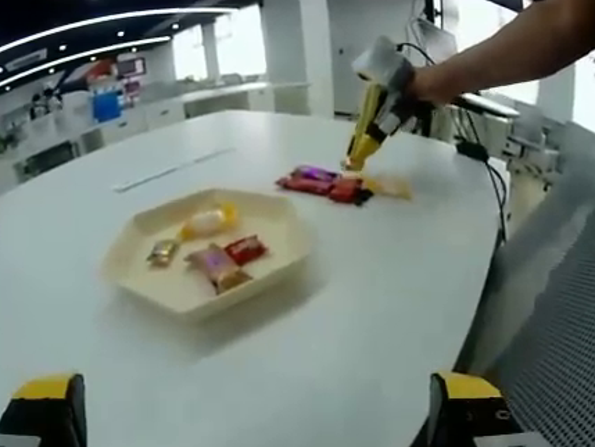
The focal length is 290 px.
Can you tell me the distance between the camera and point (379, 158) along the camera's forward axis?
588mm

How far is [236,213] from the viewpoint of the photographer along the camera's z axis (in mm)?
354

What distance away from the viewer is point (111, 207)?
0.43m

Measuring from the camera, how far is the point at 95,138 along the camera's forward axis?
6.594ft

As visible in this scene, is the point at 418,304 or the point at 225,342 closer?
the point at 225,342

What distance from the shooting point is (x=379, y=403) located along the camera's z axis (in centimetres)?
16.0

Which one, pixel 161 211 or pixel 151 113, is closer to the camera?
pixel 161 211

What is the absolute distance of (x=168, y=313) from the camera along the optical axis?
0.22m

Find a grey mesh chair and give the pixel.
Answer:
[592, 329]

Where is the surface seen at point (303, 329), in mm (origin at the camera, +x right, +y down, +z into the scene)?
(6, 82, 217)

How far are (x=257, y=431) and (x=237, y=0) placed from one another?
6.29 meters

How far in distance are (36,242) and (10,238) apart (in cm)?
12.3

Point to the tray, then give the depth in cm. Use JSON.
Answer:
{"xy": [204, 304], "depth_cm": 20.8}

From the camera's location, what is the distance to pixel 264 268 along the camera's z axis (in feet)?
0.90

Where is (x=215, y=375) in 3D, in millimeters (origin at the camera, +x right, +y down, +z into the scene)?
(-55, 105, 178)

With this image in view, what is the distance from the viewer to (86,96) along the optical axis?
1829mm

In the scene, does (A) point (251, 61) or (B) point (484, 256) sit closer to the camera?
(B) point (484, 256)

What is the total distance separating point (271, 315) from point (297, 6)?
478.9 centimetres

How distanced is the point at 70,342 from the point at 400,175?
0.54 metres
